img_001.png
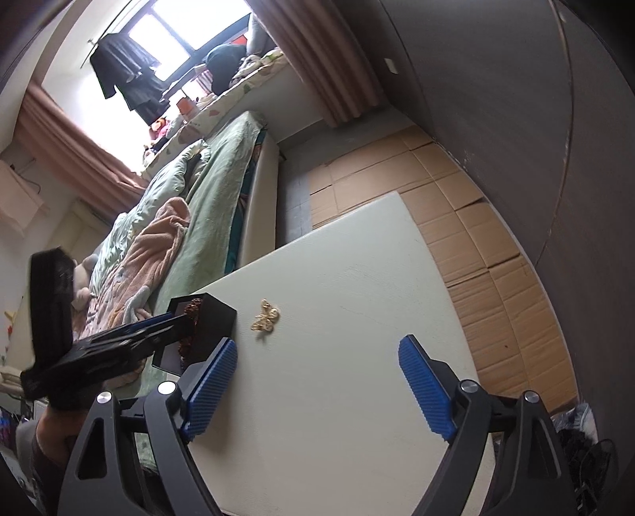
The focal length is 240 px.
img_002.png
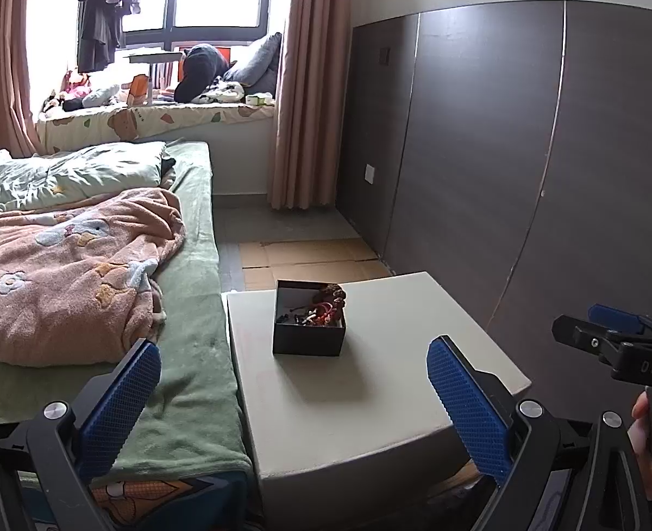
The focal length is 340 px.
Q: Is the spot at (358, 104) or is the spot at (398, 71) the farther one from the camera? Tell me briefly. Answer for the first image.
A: The farther one is the spot at (358, 104).
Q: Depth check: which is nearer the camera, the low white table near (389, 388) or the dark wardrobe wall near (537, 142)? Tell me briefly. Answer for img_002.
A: The low white table is closest.
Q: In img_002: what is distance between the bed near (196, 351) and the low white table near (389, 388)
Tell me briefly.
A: My estimate is 298mm.
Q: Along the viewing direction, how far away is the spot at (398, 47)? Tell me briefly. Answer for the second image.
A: 1311mm.
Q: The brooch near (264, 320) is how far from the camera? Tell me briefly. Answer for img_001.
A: About 292mm.
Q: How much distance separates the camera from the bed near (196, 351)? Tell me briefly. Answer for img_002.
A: Somewhere near 478mm.
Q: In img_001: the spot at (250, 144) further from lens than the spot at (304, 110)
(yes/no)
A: no
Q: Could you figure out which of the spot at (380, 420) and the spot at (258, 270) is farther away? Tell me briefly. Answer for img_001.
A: The spot at (258, 270) is the more distant one.
